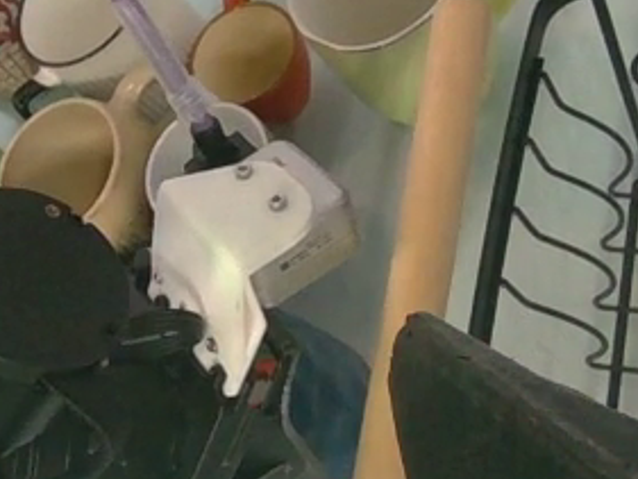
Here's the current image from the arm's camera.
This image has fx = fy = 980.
How far back from the lens is the spot at (555,103) in cm?
=> 52.6 cm
Which is nearest the camera out of the spot at (300,17) and the spot at (87,37)?
=> The spot at (300,17)
In three-dimensional space, how far apart are the spot at (552,339) and the spot at (375,371) in cm?
=> 20.8 cm
Camera-to-spot at (393,114) range in cm?
=> 52.8 cm
Could you check which is nearer to the camera, the spot at (382,3) or the spot at (375,371)?
=> The spot at (375,371)
Is the spot at (552,339) less than 38 cm from the camera? Yes or no?
=> No
